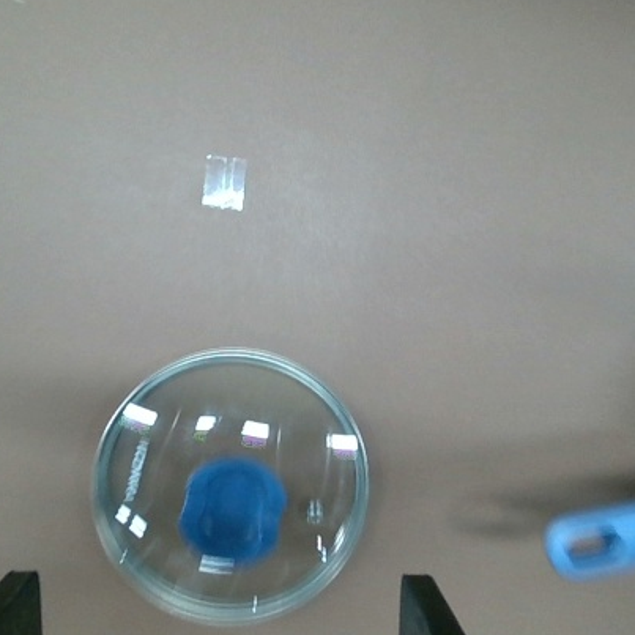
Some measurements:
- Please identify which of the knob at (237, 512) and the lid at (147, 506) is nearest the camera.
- The knob.
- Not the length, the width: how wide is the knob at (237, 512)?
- 5.3 cm.
